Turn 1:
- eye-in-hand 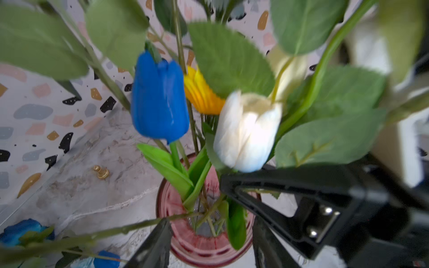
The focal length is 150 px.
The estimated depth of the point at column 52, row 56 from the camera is 7.6 cm.
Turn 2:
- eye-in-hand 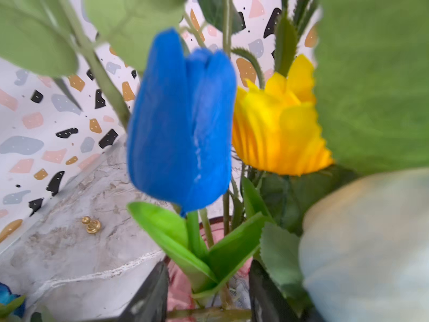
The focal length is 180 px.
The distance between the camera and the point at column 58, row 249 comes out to 30.5 cm.
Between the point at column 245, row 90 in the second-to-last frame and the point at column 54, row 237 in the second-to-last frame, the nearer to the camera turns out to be the point at column 245, row 90 in the second-to-last frame.
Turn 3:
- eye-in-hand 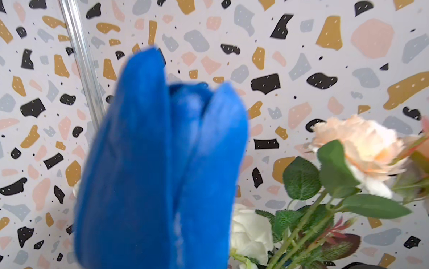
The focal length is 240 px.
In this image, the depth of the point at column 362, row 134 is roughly 21.8 cm.
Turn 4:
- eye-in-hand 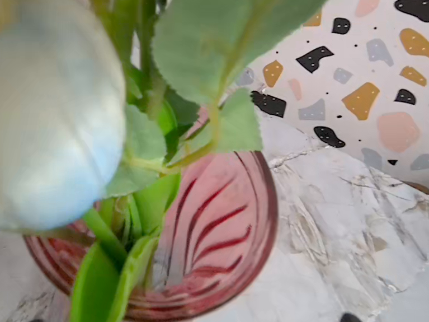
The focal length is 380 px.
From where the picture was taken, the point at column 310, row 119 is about 55.7 cm away.
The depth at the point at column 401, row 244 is 44.6 cm.
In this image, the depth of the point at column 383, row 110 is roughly 51.6 cm.
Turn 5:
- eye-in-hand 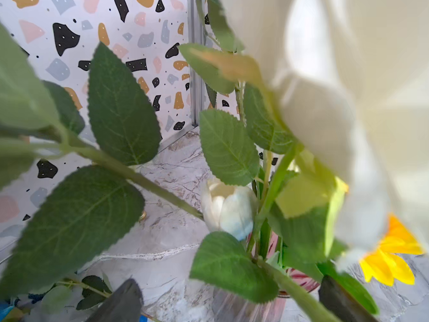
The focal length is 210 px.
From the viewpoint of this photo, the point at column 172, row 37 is 53.2 cm away.
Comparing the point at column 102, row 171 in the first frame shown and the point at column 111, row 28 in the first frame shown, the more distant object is the point at column 102, row 171 in the first frame shown.
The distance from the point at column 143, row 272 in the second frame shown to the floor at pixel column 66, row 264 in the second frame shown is 13.5 cm.
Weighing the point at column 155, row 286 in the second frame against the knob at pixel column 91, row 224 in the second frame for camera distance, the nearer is the point at column 155, row 286 in the second frame.
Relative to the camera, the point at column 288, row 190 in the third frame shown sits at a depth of 26.4 cm.
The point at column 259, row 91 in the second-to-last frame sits 55.2 cm from the camera.
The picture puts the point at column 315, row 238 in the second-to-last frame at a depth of 41.7 cm.
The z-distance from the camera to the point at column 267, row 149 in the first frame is 8.1 cm.
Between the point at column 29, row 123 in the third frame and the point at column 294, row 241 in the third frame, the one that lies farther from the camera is the point at column 29, row 123 in the third frame.
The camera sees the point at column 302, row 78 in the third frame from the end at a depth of 53.1 cm.
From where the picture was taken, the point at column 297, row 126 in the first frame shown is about 8.4 cm away.
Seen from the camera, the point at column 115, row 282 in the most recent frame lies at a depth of 36.2 cm.
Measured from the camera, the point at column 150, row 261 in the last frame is 38.8 cm away.
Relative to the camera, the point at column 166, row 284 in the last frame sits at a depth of 36.1 cm.
